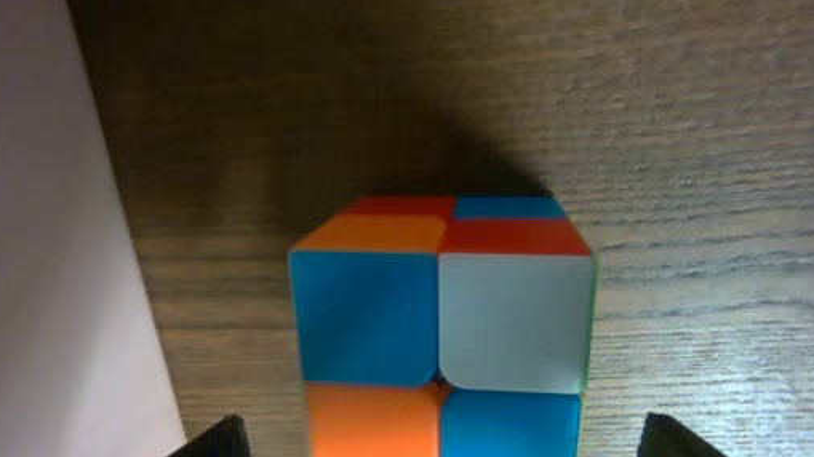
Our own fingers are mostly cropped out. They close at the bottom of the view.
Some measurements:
[request] Please estimate the fingertips' distance from the colour cube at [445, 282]. No need to be exact.
[reply] 3 cm
